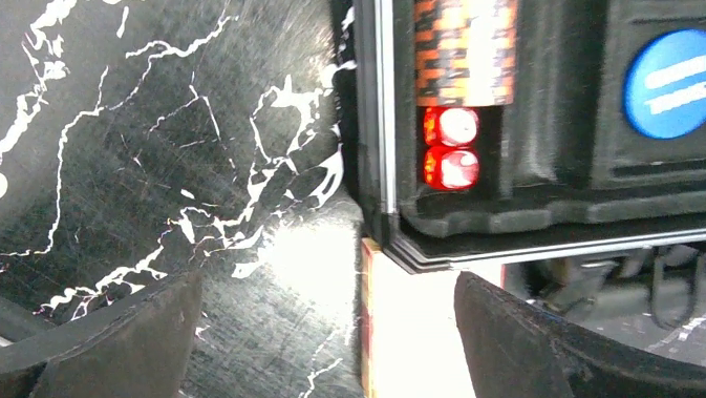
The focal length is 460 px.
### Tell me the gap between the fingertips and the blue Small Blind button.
19.2 cm

